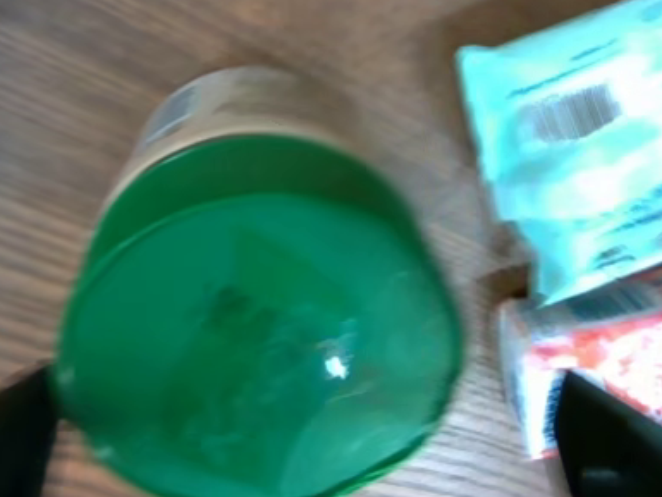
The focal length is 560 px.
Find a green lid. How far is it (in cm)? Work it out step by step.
Position in the image: (263, 348)
Edges: (66, 318), (456, 318)
Span in the image = 456 - 66 = 390 px
Physical span ≈ 5.6 cm
Depth = focal length * physical span / span in the image = 560 * 5.6 / 390 = 8.0 cm
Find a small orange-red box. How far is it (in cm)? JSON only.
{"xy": [652, 331], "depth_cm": 17.2}
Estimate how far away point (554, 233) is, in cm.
15.4
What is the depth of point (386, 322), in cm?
7.8
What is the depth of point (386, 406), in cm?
8.3
